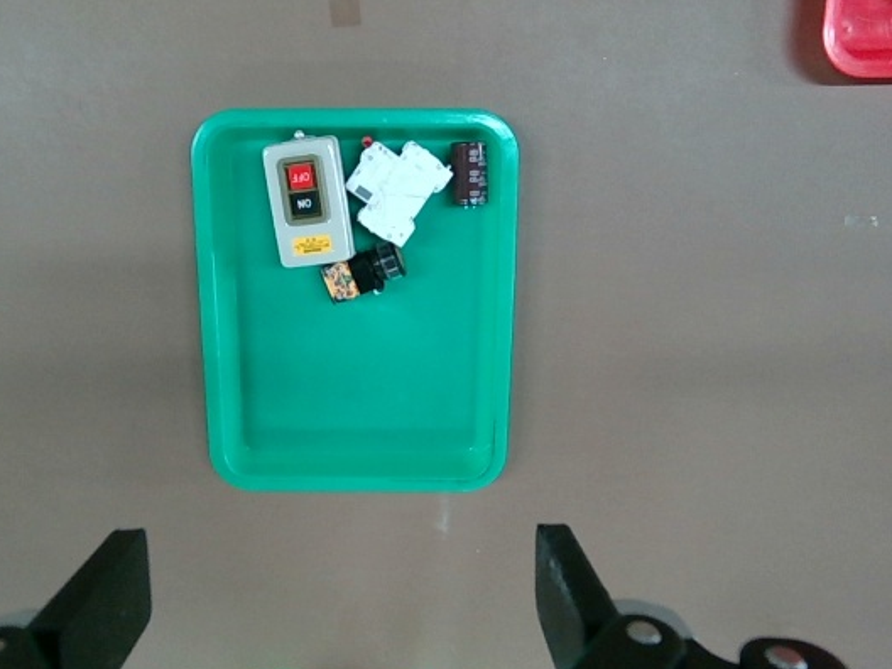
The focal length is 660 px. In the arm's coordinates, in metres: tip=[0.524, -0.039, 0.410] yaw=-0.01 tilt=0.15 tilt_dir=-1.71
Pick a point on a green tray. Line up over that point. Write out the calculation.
Green tray: pixel (372, 392)
Going straight down, the gripper lands at: (383, 257)
Error right in the picture ~ -0.014 m
Error up in the picture ~ -0.129 m
Picture right, in the arm's axes = (cos(yaw), sin(yaw)) = (cos(-0.01), sin(-0.01)) = (1.000, -0.010)
Picture up, in the arm's axes = (-sin(yaw), cos(yaw)) = (0.010, 1.000)
Move = error right * picture right + error up * picture up = -0.014 * (1.000, -0.010) + (-0.129) * (0.010, 1.000) = (-0.015, -0.129) m
New position = tip + move = (0.524, -0.039) + (-0.015, -0.129) = (0.509, -0.168) m
Distance to move = sqrt((-0.015)**2 + (-0.129)**2) = 0.130 m
Lined up before moving (within 0.02 m)? 0.130 >= 0.02, so no
